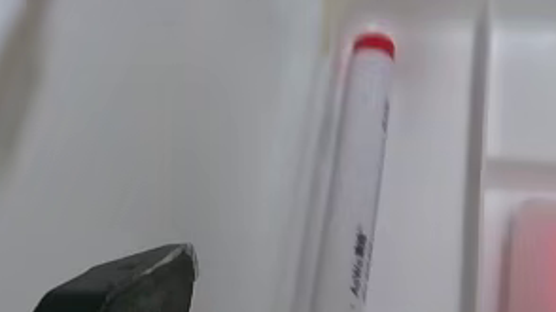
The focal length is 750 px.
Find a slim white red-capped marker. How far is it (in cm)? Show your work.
Location: (345, 258)
Opposite edges: (319, 250), (372, 258)
Span in pixels = √((372 − 319)² + (258 − 250)²) = 54 px
True span ≈ 1.4 cm
Distance from the camera = focal length × true span ÷ span in pixels = 750 × 1.4 ÷ 54 = 19.4 cm
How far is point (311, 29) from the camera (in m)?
0.229
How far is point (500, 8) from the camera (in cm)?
23.7
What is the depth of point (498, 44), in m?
0.235
